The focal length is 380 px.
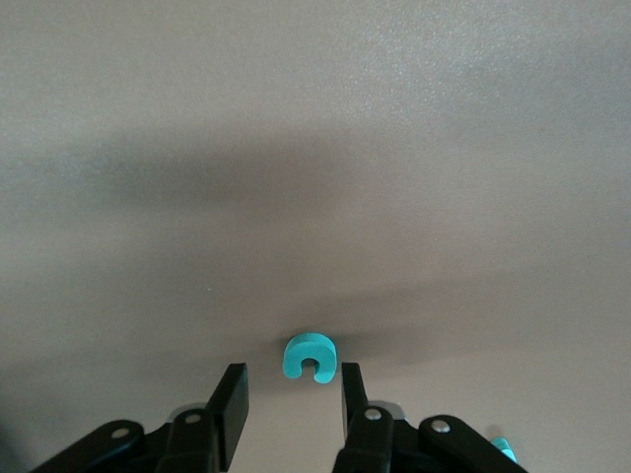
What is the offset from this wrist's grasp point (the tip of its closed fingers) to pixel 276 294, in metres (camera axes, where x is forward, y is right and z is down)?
(0.010, -0.009, -0.038)

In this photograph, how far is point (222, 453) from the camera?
123 mm

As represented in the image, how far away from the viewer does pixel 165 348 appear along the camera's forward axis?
0.596ft

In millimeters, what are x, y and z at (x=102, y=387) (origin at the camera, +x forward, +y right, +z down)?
(188, -107, 73)

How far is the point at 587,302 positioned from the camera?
17.8 cm

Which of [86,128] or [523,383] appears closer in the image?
[86,128]

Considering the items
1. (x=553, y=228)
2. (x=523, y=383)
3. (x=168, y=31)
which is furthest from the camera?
(x=523, y=383)

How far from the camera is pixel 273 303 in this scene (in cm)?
17.5

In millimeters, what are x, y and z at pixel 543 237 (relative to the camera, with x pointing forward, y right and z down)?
(168, 100, -1)

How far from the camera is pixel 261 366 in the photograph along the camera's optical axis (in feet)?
0.609

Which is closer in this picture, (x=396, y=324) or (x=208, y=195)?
(x=208, y=195)

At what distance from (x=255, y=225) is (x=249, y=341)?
0.057 meters

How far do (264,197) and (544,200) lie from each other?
0.393 ft

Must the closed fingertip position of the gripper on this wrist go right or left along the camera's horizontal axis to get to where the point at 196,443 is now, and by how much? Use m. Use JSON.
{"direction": "left", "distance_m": 0.022}

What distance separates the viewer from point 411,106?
0.493 ft

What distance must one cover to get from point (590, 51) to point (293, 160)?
12.1 centimetres

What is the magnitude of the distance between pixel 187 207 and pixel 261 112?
0.164ft

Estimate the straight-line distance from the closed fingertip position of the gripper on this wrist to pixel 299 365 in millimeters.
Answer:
14

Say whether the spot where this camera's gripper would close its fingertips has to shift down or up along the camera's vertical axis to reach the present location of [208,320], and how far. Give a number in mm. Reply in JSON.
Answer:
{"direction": "up", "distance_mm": 25}

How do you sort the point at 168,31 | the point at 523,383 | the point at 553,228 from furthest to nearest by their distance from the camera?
the point at 523,383
the point at 553,228
the point at 168,31

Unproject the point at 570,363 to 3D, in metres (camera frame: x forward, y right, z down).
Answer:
(0.189, 0.125, 0.061)

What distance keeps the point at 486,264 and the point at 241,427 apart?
0.125 metres

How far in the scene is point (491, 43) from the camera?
0.472ft

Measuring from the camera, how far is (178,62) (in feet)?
0.473

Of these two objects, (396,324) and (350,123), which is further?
(396,324)

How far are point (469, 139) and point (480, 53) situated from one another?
3.2 centimetres

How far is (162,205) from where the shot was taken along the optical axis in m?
0.161
